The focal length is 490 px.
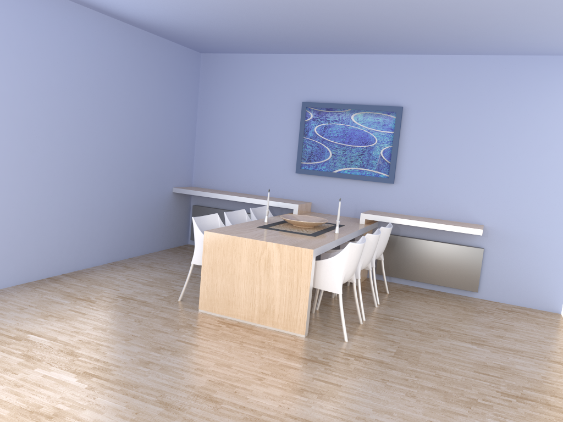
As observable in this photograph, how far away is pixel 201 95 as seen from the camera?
6.80m

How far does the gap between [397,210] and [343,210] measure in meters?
0.67

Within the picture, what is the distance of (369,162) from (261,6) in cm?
233

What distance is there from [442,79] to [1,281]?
4.97 m

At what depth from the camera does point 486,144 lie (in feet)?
17.7

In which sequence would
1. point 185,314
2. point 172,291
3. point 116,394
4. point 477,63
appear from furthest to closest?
1. point 477,63
2. point 172,291
3. point 185,314
4. point 116,394

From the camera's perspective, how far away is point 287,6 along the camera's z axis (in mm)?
4203

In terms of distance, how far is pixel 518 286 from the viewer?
5.37 meters

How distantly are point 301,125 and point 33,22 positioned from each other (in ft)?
10.2

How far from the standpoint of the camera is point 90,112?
507cm

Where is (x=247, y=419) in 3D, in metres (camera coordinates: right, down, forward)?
(-0.19, 1.13, 2.64)

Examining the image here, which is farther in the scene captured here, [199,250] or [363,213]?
[363,213]

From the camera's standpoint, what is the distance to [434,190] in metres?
5.65

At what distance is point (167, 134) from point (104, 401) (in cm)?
417

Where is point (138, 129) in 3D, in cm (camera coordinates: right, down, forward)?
(-169, -97, 579)

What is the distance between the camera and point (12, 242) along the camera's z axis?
4437 millimetres

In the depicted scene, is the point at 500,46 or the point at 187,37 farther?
the point at 187,37

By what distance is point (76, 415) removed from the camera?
253 cm

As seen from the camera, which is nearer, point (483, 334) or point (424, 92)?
point (483, 334)

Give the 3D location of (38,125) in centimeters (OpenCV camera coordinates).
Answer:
(-226, -79, 452)

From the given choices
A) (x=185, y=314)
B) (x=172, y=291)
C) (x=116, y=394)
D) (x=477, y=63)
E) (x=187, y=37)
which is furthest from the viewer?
(x=187, y=37)

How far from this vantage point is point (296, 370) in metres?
3.30

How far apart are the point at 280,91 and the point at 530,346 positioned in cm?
408
